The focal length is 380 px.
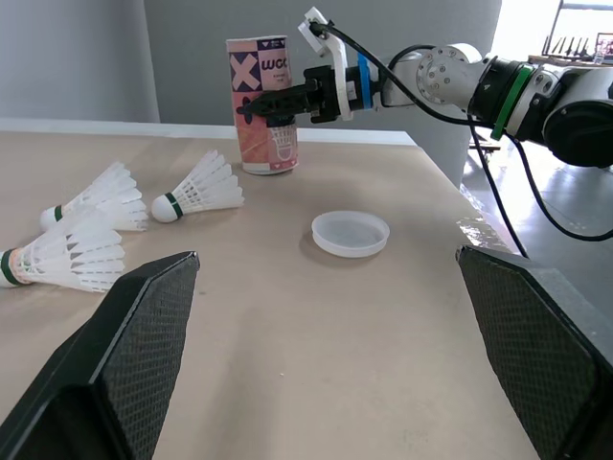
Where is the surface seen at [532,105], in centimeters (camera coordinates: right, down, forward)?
(19.7, -10.9, 32.7)

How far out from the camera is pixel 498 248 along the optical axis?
12.66 inches

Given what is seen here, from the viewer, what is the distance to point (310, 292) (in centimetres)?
26.3

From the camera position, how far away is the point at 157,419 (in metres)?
0.07

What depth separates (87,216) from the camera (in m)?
0.27

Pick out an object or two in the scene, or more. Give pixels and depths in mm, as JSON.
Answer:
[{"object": "upright tube", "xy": [263, 144], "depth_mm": 453}]

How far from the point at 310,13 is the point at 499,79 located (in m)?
0.20

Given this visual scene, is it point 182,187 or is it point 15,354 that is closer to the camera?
point 15,354

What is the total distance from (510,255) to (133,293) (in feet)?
0.27

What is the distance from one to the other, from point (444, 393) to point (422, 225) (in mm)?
191

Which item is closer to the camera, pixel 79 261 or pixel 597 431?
pixel 597 431

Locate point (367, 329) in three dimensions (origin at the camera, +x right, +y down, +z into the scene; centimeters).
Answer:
(3.7, 6.1, 23.2)

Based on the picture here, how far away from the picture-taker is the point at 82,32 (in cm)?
85.9

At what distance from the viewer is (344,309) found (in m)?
0.25

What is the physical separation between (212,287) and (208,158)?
15.9cm

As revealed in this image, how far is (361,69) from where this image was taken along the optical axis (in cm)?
39.7

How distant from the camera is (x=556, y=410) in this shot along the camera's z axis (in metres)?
0.06

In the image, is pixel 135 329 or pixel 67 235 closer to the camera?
pixel 135 329
